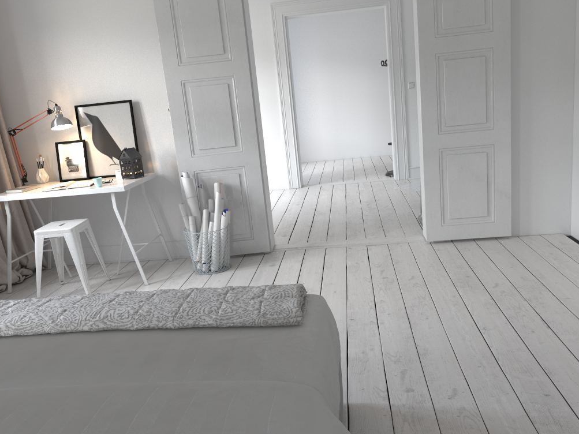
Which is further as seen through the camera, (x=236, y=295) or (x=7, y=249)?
(x=7, y=249)

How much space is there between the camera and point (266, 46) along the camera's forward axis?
273 inches

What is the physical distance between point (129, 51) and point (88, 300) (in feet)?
9.16

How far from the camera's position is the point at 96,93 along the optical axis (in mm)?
4248

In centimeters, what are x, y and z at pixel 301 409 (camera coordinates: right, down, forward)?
(3, 48, 127)

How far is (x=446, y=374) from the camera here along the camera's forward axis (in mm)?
2312

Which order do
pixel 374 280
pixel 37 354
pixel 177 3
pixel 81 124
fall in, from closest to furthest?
1. pixel 37 354
2. pixel 374 280
3. pixel 177 3
4. pixel 81 124

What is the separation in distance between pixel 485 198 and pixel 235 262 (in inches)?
81.7

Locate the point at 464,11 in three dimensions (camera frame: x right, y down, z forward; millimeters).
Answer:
(1284, -1511, 3746)

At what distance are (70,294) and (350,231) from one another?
8.04 ft

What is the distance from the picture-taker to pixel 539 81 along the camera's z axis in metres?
3.87

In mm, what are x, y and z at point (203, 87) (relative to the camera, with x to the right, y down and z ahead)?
(-678, -1022, 4033)

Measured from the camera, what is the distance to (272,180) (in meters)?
7.36

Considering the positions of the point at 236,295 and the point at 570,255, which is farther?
the point at 570,255

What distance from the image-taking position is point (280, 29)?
685cm

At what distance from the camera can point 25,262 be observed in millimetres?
4376

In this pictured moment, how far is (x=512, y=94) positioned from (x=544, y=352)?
2243 millimetres

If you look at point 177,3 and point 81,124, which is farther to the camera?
point 81,124

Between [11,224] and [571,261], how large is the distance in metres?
4.08

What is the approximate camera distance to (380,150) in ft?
32.3

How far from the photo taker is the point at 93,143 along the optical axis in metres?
4.28

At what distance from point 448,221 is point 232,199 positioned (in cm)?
177

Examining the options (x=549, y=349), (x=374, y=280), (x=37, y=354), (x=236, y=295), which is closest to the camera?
(x=37, y=354)
